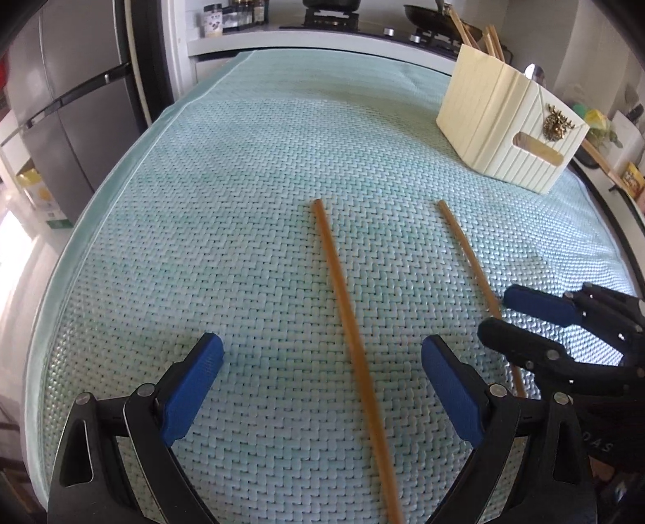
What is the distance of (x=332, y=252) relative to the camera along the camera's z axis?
147mm

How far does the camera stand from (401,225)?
0.542ft

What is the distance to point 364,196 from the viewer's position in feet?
0.58

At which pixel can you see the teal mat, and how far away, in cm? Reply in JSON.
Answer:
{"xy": [240, 178], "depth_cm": 17.7}

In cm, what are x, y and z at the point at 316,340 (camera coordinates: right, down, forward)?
(-0.3, 3.8, 11.8)

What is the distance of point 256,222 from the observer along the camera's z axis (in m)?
0.15

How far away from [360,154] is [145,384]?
0.22m

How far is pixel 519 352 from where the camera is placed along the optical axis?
9.2cm

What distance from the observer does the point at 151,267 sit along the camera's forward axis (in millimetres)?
130

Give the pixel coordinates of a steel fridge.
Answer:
(62, 95)

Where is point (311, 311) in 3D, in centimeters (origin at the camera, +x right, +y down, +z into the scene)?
(-0.6, 2.5, 12.6)

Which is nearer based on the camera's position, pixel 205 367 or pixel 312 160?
pixel 205 367

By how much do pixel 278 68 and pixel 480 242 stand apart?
0.44m

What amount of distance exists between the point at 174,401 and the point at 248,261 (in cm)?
8.8

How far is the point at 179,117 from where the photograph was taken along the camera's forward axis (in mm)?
238

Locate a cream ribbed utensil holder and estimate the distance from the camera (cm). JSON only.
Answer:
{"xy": [508, 132], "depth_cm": 17.2}

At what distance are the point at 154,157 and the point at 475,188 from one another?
310 millimetres

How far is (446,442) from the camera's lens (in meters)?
0.09

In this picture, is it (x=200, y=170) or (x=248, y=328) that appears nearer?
(x=248, y=328)

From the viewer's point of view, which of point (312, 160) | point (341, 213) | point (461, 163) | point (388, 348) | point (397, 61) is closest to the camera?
point (388, 348)
